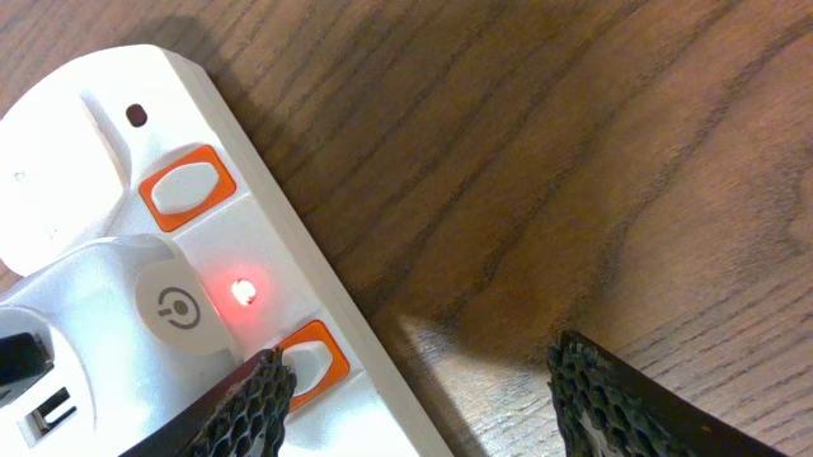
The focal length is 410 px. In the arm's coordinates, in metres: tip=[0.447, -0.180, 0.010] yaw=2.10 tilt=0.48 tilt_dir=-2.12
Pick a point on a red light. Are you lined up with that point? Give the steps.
Red light: pixel (241, 291)
Going straight down, the gripper lands at: (422, 347)
Offset right in the picture ≈ -0.042 m
Offset up in the picture ≈ 0.018 m
Picture right, in the arm's axes = (cos(yaw), sin(yaw)) = (cos(2.10), sin(2.10)) = (-0.505, 0.863)
Picture up, in the arm's axes = (-sin(yaw), cos(yaw)) = (-0.863, -0.505)
Move = offset right × picture right + offset up × picture up = -0.042 × (-0.505, 0.863) + 0.018 × (-0.863, -0.505) = (0.006, -0.045) m
Target = tip + move = (0.447, -0.180) + (0.006, -0.045) = (0.453, -0.225) m
Length of the move = √(0.006² + (-0.045)²) = 0.045 m
Lined up (within 0.02 m)? 0.045 ≥ 0.02, so no
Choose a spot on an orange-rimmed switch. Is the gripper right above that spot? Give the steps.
Orange-rimmed switch: pixel (318, 356)
Going straight down, the gripper lands at: (422, 347)
Offset right in the picture ≈ -0.023 m
Offset up in the picture ≈ 0.003 m
Picture right, in the arm's axes = (cos(yaw), sin(yaw)) = (cos(2.10), sin(2.10)) = (-0.505, 0.863)
Picture up, in the arm's axes = (-sin(yaw), cos(yaw)) = (-0.863, -0.505)
Move = offset right × picture right + offset up × picture up = -0.023 × (-0.505, 0.863) + 0.003 × (-0.863, -0.505) = (0.009, -0.021) m
Target = tip + move = (0.447, -0.180) + (0.009, -0.021) = (0.456, -0.201) m
Length of the move = √(0.009² + (-0.021)²) = 0.023 m
Lined up (within 0.02 m)? 0.023 ≥ 0.02, so no
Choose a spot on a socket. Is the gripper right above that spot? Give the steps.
Socket: pixel (114, 151)
Going straight down, the gripper lands at: (422, 347)
Offset right in the picture ≈ -0.078 m
Offset up in the picture ≈ 0.053 m
Picture right, in the arm's axes = (cos(yaw), sin(yaw)) = (cos(2.10), sin(2.10)) = (-0.505, 0.863)
Picture up, in the arm's axes = (-sin(yaw), cos(yaw)) = (-0.863, -0.505)
Move = offset right × picture right + offset up × picture up = -0.078 × (-0.505, 0.863) + 0.053 × (-0.863, -0.505) = (-0.006, -0.094) m
Target = tip + move = (0.447, -0.180) + (-0.006, -0.094) = (0.441, -0.274) m
Length of the move = √((-0.006)² + (-0.094)²) = 0.094 m
Lined up (within 0.02 m)? 0.094 ≥ 0.02, so no
